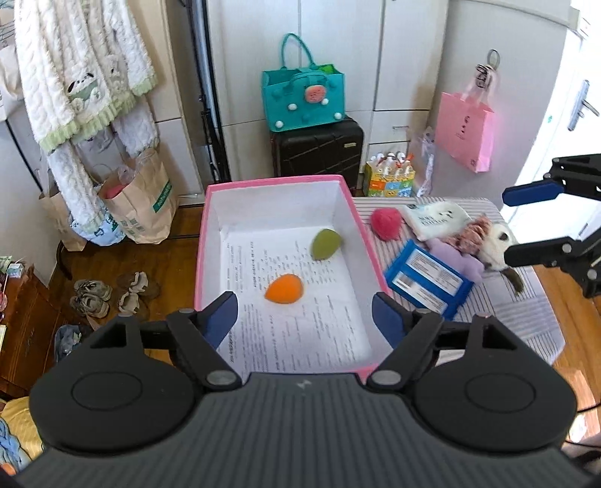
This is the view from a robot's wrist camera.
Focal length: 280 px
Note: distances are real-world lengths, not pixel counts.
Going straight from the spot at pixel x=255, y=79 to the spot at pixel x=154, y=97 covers 17.7 inches.
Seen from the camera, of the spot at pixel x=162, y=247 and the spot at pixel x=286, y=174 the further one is the spot at pixel x=162, y=247.
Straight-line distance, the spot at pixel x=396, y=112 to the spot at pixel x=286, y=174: 25.3 inches.
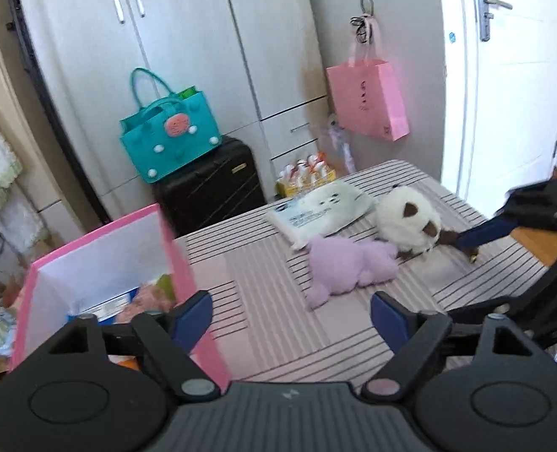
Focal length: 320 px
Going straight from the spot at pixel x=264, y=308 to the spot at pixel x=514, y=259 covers 12.6 inches.
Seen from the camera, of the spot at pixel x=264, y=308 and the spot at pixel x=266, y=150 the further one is the spot at pixel x=266, y=150.
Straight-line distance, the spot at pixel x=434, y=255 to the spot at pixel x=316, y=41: 44.4 inches.
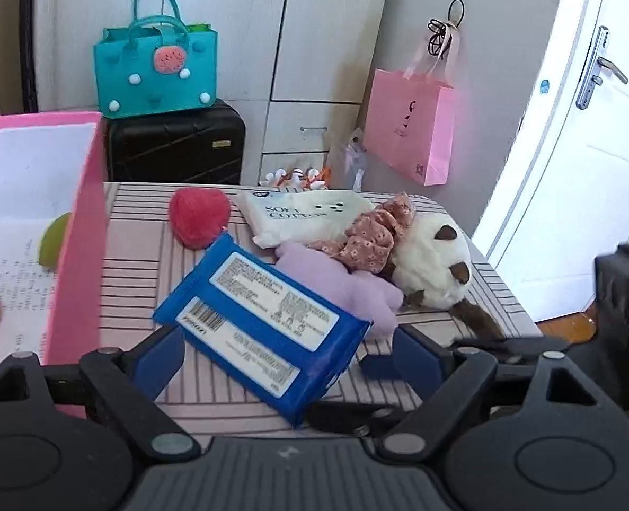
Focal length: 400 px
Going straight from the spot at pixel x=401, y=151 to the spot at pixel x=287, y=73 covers 16.8 inches.
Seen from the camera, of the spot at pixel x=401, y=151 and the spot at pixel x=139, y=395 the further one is the spot at pixel x=401, y=151.
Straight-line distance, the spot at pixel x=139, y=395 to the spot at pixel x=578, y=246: 54.0 inches.
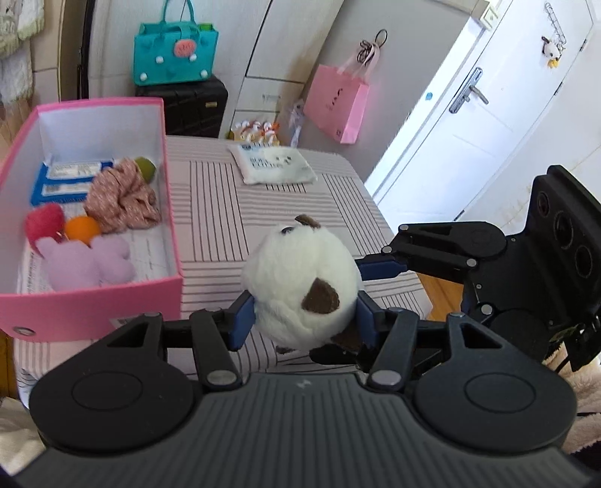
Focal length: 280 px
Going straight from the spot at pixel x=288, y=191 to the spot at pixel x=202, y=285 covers 9.1 inches.
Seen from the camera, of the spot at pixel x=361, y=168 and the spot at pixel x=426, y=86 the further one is the spot at pixel x=361, y=168.
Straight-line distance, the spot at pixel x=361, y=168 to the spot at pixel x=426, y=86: 16.6 inches.
